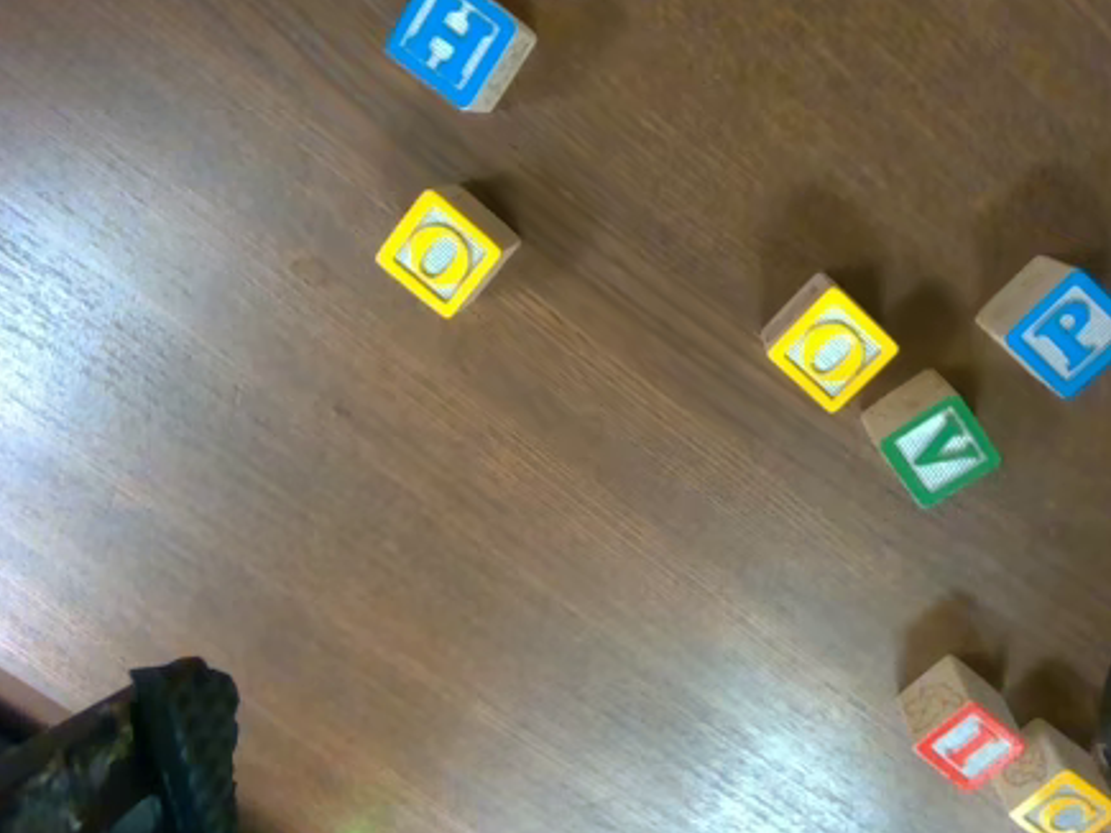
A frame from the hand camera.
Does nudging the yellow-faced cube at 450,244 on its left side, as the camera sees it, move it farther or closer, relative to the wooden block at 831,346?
closer

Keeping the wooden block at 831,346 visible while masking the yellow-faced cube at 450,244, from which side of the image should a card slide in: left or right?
left

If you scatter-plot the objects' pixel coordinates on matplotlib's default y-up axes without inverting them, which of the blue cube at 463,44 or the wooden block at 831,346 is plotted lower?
the blue cube

